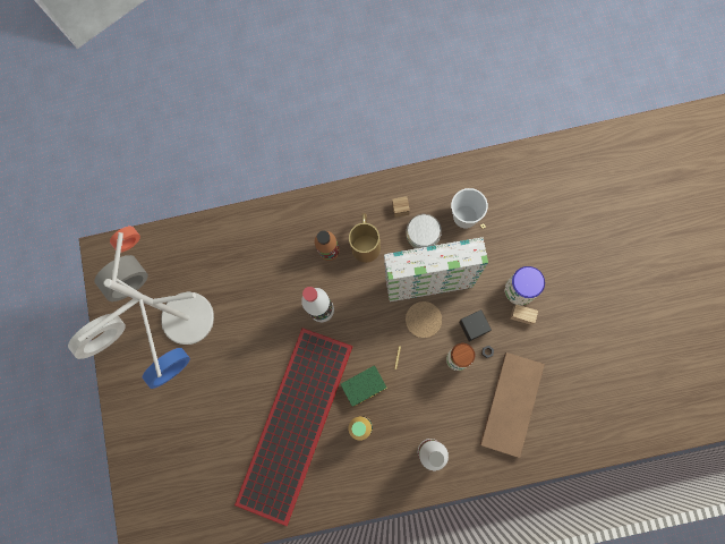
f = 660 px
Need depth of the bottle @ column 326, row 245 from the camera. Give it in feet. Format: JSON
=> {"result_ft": 5.0}
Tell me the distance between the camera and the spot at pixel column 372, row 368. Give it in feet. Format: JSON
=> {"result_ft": 5.0}
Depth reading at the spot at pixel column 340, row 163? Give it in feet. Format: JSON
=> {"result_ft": 7.6}
